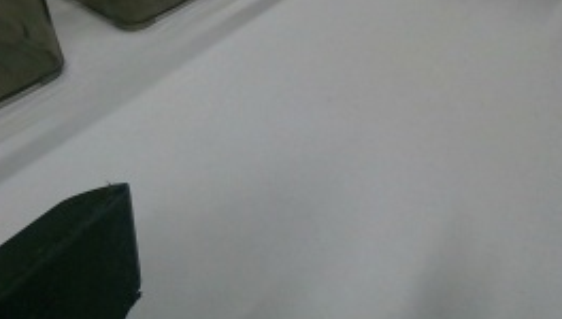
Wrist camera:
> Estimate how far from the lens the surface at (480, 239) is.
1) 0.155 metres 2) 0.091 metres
1
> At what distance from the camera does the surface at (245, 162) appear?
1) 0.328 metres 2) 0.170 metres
2
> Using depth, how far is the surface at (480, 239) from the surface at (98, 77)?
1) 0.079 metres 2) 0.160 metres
2
